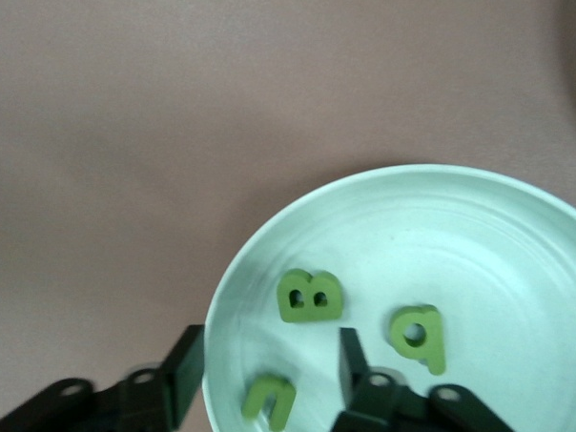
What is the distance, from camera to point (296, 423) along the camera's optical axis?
0.617 ft

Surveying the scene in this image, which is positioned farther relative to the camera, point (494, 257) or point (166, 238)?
point (166, 238)

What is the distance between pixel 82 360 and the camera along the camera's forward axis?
21.7 cm

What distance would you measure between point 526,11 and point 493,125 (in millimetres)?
48

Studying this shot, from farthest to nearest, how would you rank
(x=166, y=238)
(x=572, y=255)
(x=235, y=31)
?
(x=166, y=238) → (x=235, y=31) → (x=572, y=255)

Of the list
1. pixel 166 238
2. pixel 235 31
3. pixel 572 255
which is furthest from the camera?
pixel 166 238

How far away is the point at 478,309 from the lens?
169mm

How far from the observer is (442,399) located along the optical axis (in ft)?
0.337

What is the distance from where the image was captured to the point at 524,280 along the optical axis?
0.162 metres

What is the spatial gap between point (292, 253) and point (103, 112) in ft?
0.402

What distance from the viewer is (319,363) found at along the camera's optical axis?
0.605 feet

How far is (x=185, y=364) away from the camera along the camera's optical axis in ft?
0.429

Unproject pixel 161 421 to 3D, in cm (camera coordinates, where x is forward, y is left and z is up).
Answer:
(8.8, 3.0, -4.9)

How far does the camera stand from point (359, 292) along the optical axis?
0.176 meters

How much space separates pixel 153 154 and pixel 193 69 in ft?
0.155

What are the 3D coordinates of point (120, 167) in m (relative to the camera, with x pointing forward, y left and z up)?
(0.195, 0.088, 0.026)

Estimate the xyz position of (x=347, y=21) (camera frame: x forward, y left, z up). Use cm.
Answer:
(16.6, -2.7, 8.8)

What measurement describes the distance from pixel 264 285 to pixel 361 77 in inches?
4.24

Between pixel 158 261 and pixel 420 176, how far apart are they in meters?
0.139

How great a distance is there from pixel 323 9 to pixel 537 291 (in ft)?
0.524

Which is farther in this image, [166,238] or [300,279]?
[166,238]

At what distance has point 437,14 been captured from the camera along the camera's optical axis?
0.524ft

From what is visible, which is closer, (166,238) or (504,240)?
(504,240)
